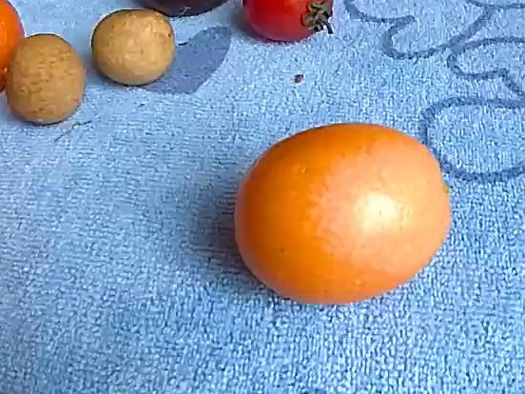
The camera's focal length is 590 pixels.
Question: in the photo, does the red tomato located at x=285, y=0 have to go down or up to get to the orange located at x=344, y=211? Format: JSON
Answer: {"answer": "down"}

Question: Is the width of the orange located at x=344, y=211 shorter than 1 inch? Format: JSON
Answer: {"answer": false}

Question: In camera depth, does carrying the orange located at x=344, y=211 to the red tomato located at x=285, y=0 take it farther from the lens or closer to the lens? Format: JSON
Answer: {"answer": "farther"}

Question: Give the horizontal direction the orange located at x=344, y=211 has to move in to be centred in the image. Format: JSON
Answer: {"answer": "left"}

